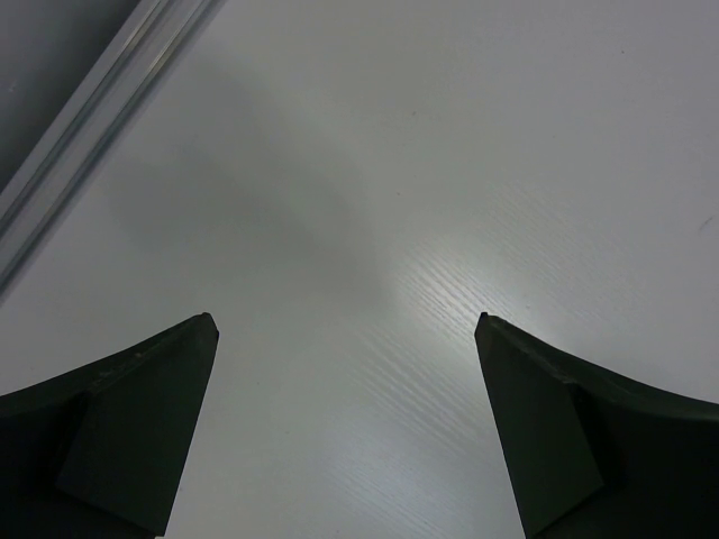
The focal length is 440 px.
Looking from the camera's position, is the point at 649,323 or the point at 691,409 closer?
the point at 691,409

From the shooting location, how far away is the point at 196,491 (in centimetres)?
30.8

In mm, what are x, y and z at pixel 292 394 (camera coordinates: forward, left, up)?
(303, 49, -86)

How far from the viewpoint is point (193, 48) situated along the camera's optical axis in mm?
278

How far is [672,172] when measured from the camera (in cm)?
29.5

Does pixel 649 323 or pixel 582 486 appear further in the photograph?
pixel 649 323

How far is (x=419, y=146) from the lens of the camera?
0.288 m

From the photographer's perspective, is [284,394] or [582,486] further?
[284,394]

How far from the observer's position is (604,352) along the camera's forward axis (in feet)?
1.006

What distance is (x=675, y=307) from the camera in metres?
0.305

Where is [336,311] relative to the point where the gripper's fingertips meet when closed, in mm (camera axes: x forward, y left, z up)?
(148, 12, -9)

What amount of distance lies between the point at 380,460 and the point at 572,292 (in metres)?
0.178

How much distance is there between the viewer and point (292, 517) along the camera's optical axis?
12.32 inches

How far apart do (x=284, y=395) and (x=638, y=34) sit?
1.102ft

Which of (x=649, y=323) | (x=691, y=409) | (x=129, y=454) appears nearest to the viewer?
(x=691, y=409)

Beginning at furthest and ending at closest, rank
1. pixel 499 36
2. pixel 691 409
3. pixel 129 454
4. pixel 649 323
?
pixel 649 323
pixel 499 36
pixel 129 454
pixel 691 409

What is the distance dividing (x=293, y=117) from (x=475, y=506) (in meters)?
0.300

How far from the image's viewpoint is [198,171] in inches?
11.22

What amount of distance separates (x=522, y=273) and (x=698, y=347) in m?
0.139

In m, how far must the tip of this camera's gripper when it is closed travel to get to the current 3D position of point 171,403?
0.058

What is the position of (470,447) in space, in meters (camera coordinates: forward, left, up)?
(0.311, -0.076, -0.126)

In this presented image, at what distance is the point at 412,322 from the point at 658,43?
0.244 metres

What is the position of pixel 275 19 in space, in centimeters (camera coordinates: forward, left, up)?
(27.7, 5.6, 15.9)

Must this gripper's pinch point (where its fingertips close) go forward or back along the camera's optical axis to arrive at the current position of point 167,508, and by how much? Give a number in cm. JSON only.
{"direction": "back", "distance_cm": 3.5}

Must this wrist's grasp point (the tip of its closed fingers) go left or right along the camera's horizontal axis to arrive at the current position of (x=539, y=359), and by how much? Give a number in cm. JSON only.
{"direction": "right", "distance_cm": 4.7}

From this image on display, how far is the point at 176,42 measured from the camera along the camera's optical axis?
280mm

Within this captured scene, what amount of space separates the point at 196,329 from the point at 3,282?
25.2 centimetres
